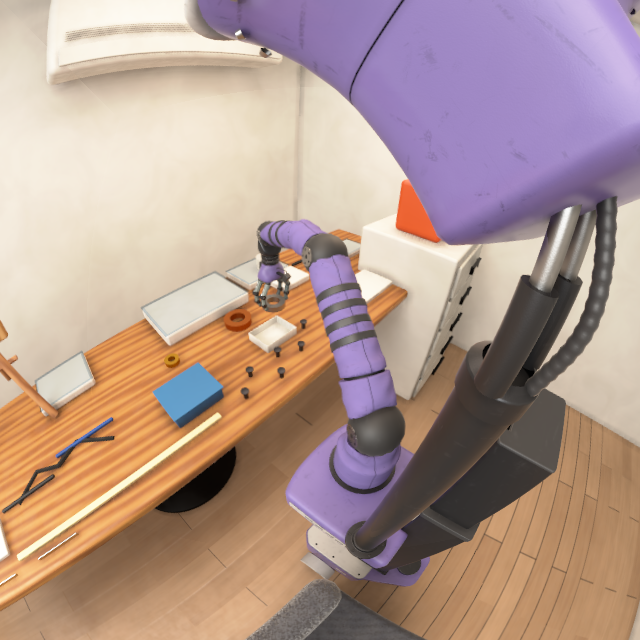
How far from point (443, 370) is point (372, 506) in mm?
1664

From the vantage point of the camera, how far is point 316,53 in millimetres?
104

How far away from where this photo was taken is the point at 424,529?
46.4 centimetres

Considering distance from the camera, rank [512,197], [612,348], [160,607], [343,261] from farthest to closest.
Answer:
[612,348]
[160,607]
[343,261]
[512,197]

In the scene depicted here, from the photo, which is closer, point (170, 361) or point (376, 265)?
point (170, 361)

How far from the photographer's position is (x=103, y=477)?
609 millimetres

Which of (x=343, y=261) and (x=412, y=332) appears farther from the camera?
(x=412, y=332)

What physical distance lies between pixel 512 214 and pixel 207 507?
161.8 centimetres

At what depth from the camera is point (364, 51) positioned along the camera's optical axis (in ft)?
0.297

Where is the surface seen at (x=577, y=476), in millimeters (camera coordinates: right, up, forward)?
(1703, -1035, 1234)

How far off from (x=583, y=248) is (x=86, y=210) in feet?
6.545

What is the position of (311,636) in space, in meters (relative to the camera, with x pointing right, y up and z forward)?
(-0.025, -0.929, 0.511)

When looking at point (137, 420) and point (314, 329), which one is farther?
point (314, 329)

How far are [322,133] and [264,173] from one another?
589mm

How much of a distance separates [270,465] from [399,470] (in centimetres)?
100.8

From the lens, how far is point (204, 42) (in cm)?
101.7

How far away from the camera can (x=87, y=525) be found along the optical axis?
48.3cm

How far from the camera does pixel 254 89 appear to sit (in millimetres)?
1712

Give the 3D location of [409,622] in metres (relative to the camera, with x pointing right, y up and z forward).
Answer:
(0.394, -1.332, 0.771)

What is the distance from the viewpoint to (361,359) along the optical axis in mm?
526

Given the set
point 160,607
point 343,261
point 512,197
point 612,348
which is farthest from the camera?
point 612,348

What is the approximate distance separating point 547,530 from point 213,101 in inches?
133.34

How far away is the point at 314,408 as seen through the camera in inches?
69.08
